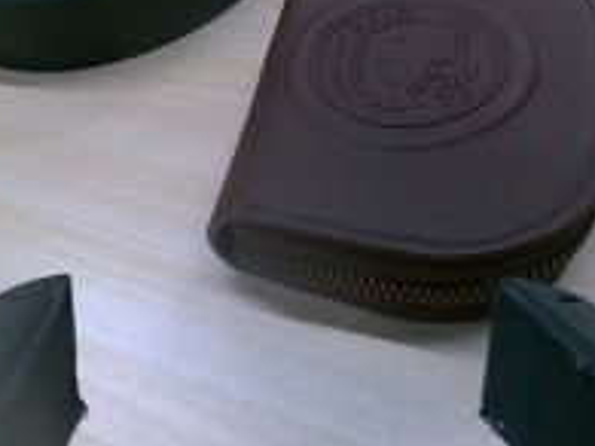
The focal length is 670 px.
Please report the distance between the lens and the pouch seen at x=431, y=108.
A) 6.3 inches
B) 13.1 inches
A
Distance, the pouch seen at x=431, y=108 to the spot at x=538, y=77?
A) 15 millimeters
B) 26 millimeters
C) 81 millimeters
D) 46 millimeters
B
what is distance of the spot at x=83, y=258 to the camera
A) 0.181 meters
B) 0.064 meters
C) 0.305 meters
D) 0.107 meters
A
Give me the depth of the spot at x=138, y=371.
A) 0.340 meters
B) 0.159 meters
B
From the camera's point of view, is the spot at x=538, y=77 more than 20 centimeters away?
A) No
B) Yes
A
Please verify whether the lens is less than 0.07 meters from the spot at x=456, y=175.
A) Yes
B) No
B
